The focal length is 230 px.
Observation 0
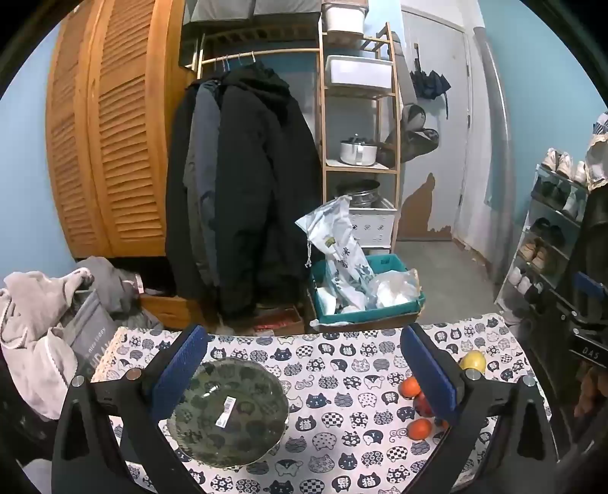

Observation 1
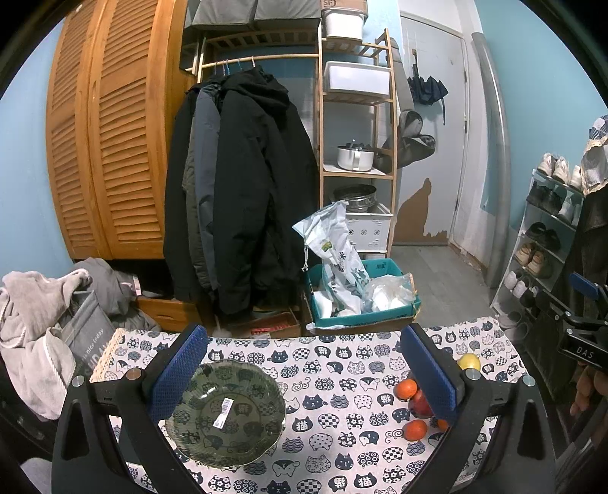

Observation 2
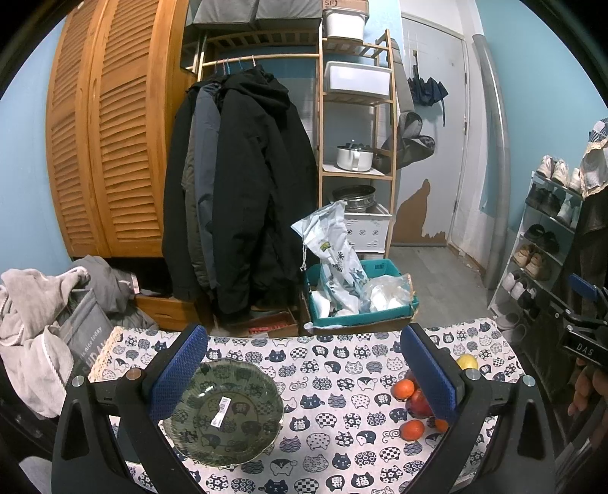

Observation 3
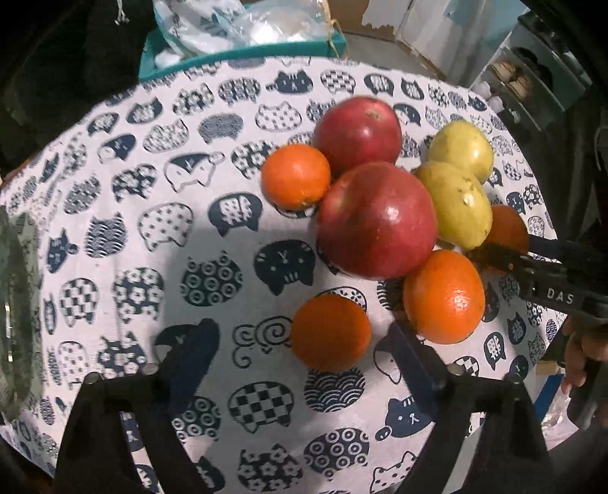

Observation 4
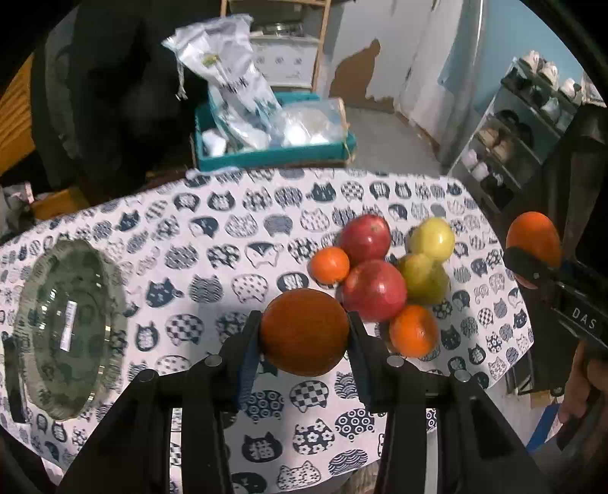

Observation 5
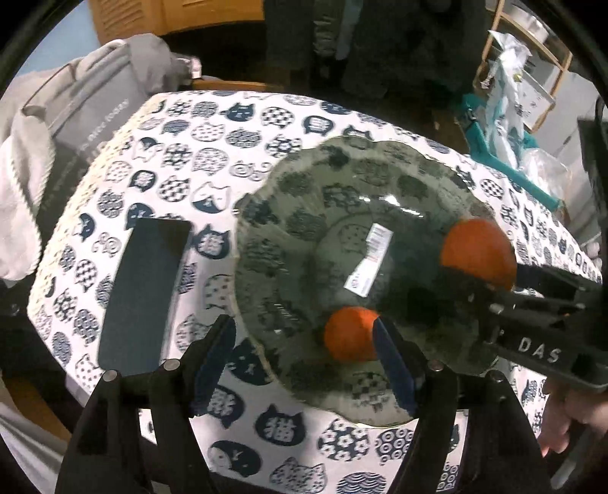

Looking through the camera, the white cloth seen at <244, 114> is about 0.256 meters away.
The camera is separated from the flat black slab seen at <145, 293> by 0.172 meters.
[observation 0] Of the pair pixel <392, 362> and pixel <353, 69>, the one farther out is pixel <353, 69>.
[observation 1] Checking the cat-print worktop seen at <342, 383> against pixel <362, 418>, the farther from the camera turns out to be the cat-print worktop seen at <342, 383>.
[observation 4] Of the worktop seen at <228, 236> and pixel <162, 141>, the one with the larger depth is pixel <162, 141>.
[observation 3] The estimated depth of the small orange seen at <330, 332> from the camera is 0.112 meters.
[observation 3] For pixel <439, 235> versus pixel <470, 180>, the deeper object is pixel <439, 235>.
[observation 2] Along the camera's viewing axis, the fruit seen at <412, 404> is 0.364 meters out.
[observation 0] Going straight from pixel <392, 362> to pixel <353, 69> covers 0.877 meters.
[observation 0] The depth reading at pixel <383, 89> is 0.635 meters.
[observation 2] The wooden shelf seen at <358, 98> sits 0.747 meters from the camera.
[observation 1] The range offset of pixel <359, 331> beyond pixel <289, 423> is 0.323 meters.
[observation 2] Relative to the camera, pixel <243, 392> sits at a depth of 0.431 meters.
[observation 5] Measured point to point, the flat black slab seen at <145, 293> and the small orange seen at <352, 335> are 0.176 meters apart.
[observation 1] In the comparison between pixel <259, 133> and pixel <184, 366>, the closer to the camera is pixel <184, 366>.
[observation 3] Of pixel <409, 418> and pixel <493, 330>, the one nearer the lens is pixel <409, 418>.
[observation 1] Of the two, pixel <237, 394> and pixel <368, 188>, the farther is pixel <368, 188>.
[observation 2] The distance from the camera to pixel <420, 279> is 1.428 meters.
